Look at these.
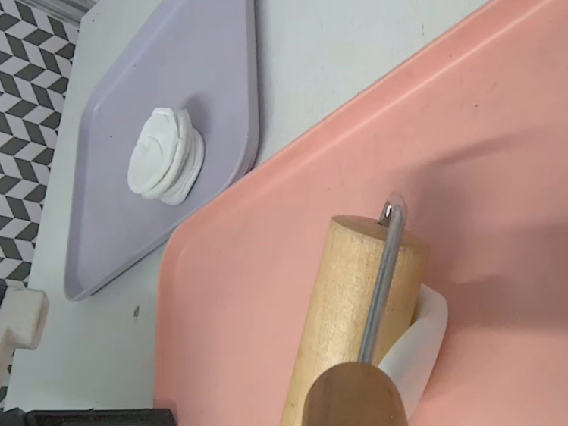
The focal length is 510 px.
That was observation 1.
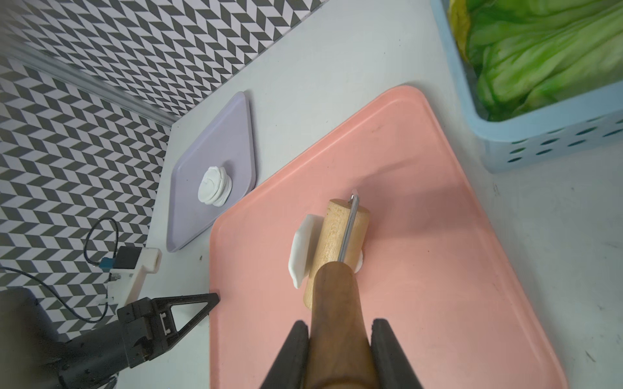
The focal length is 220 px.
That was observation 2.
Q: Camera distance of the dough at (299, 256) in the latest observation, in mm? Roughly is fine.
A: ~188 mm
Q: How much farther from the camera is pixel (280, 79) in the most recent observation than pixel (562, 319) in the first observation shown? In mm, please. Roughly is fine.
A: 233 mm
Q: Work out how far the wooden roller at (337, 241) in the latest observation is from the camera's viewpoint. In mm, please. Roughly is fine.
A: ~174 mm
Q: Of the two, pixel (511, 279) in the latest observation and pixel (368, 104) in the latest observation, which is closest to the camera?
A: pixel (511, 279) in the latest observation
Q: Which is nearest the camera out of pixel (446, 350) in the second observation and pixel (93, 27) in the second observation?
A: pixel (446, 350) in the second observation
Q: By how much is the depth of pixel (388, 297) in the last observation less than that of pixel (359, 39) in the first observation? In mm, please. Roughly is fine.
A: 85 mm
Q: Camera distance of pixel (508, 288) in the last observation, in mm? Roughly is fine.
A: ~153 mm
